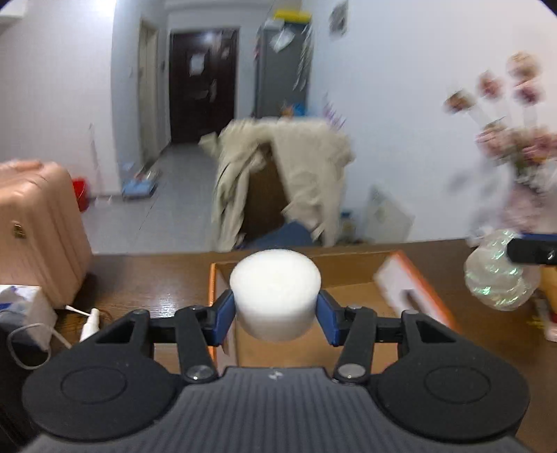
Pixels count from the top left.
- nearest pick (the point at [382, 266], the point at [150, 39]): The point at [382, 266]
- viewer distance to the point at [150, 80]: 2.91 meters
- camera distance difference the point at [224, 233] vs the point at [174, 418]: 0.99 meters
